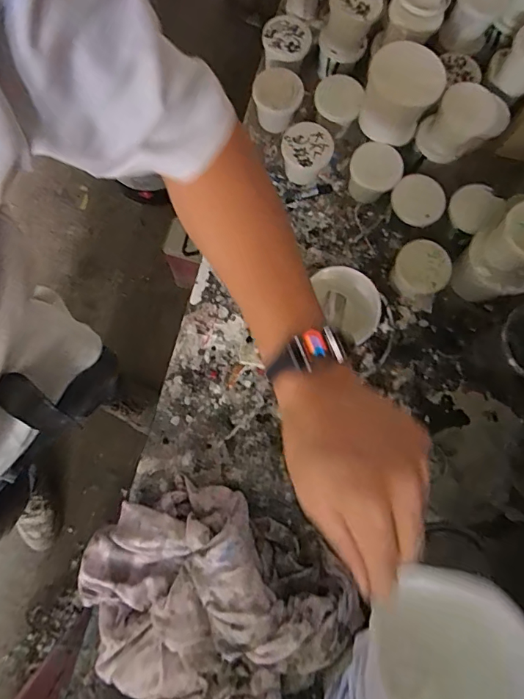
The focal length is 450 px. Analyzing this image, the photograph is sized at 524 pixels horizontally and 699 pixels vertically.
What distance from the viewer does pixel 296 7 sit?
0.583 meters

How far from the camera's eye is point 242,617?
19.08 inches

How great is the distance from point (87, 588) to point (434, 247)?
1.987 feet

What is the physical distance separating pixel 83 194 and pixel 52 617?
3.756ft

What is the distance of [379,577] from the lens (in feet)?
0.959

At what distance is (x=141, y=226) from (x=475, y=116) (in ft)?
3.409

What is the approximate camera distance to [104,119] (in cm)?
25.3

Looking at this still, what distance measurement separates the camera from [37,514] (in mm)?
1182

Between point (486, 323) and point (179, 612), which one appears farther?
point (486, 323)

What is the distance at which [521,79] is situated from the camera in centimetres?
60.1

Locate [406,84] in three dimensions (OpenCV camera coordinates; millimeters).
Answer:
(176, -324, 499)

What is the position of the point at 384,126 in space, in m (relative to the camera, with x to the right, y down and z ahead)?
(0.166, -0.302, 0.561)

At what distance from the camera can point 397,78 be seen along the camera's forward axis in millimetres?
501

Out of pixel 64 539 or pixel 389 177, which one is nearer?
pixel 389 177

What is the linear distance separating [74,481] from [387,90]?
119.5 cm

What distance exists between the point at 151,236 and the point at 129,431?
0.575m

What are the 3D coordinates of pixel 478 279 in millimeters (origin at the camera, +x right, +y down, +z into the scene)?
(281, -94, 569)

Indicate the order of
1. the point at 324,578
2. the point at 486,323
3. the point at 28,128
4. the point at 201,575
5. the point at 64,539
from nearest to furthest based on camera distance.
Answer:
the point at 28,128, the point at 201,575, the point at 324,578, the point at 486,323, the point at 64,539

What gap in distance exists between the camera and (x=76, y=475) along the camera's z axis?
4.131 ft

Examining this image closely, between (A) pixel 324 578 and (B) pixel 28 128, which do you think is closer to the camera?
(B) pixel 28 128

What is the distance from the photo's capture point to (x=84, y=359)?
500 mm

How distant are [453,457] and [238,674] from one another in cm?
35.1

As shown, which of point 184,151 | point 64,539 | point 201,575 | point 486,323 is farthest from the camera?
point 64,539
